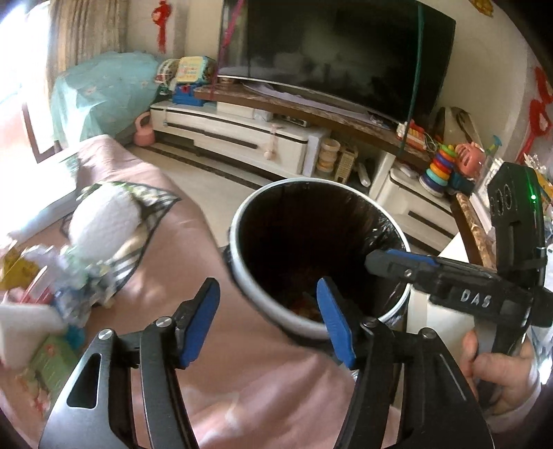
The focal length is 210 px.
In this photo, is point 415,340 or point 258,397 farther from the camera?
point 258,397

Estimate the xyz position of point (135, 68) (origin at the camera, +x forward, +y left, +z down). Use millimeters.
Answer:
(1011, 959, -1163)

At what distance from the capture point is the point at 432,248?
0.85m

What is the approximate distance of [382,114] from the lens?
820mm

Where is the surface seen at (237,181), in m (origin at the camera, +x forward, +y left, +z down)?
(1.139, 0.153, -0.248)

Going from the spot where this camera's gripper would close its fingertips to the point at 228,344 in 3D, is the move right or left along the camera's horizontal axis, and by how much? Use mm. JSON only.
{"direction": "left", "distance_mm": 29}

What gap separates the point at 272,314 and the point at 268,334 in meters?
0.02

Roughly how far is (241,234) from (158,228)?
0.310 feet

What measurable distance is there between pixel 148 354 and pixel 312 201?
26.9cm

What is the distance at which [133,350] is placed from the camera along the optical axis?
60 mm

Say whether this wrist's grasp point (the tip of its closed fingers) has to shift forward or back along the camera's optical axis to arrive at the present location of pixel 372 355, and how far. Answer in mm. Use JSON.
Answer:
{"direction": "back", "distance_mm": 75}

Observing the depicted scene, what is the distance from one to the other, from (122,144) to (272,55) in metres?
1.20

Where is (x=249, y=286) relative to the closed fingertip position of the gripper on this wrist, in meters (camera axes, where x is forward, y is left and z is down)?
(0.035, 0.013, 0.013)

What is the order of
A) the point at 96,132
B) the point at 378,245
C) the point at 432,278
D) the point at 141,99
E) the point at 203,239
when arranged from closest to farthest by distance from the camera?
the point at 432,278 → the point at 203,239 → the point at 378,245 → the point at 96,132 → the point at 141,99

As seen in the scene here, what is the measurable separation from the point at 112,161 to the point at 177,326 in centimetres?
39.6

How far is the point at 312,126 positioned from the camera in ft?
3.23

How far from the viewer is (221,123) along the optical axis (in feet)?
3.42

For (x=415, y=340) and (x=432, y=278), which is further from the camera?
(x=432, y=278)

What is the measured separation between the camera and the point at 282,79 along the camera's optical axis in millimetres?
955

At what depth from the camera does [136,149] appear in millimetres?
1326

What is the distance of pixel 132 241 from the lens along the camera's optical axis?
204 millimetres

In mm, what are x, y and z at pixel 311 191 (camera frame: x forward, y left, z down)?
(283, -62, -48)

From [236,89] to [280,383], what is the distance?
1249 mm

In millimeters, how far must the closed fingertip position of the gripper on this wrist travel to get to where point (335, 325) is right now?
57

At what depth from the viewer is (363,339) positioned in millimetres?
68

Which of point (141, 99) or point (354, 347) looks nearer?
point (354, 347)

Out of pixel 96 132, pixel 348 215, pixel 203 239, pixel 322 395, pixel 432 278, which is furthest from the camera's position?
pixel 96 132
